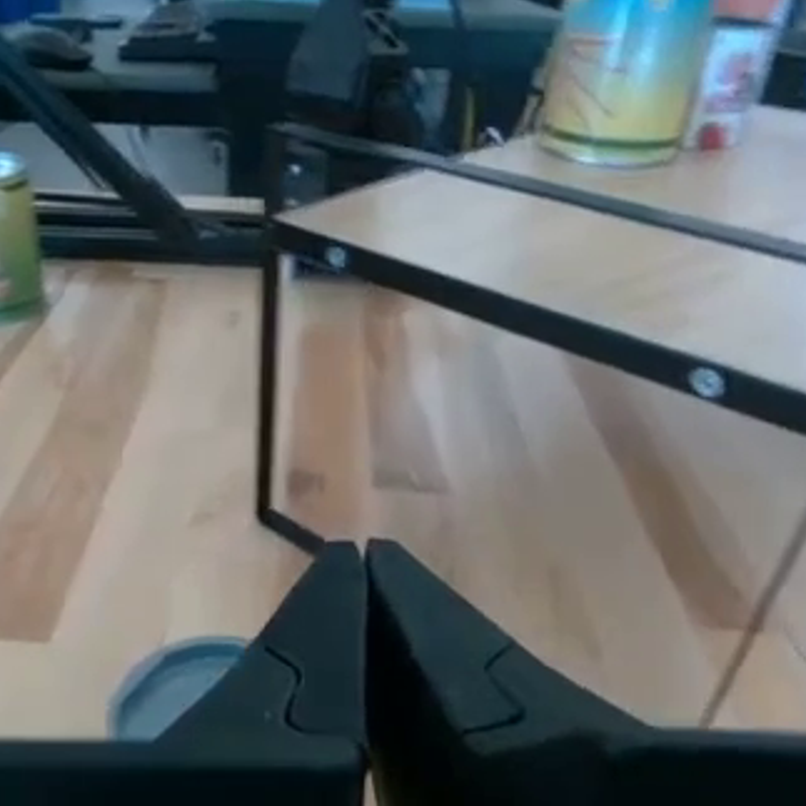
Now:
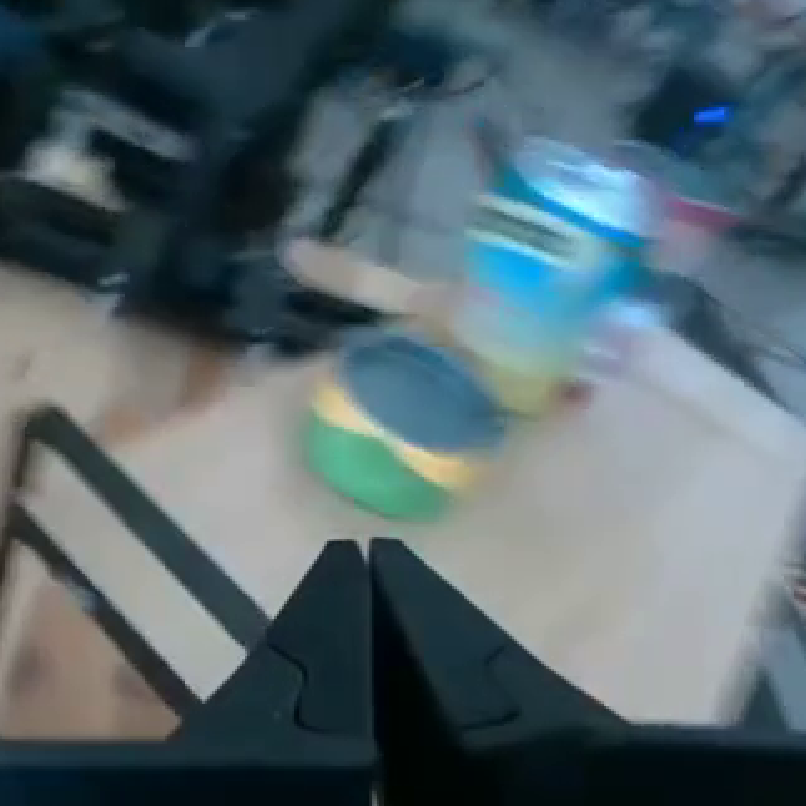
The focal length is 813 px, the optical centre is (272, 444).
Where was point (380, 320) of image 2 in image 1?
hidden
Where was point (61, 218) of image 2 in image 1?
[230, 222]
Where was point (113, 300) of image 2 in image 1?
[290, 268]
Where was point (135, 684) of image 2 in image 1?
[393, 483]
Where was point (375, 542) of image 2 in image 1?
on the gripper
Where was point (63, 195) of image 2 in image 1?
[229, 213]
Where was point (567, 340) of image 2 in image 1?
[685, 61]
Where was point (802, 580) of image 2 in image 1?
out of view
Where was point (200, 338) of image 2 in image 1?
[372, 284]
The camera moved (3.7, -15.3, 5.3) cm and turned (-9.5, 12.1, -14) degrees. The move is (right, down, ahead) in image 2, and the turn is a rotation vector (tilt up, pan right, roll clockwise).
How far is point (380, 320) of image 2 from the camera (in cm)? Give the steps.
Same point in image 1: hidden, so can't triangulate
Depth ~ 62.7 cm
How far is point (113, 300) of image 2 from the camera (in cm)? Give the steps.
Same point in image 1: (290, 268)
Lens distortion: small
With the camera's turn undone = (290, 268) rotated by (9.5, -12.1, 14) degrees = (177, 107)
Disparity in y = 107 - 300 = -193 px
Pixels from centre = 107 - 444 = -337 px
Depth = (focal length * move down - pixels from centre * move ahead) / disparity = (813 * (-15.3) - (-337) * 5.3) / (-193) = (-12438.9 - (-1786.1)) / (-193) = -10652.8 / (-193) = 55.2 cm
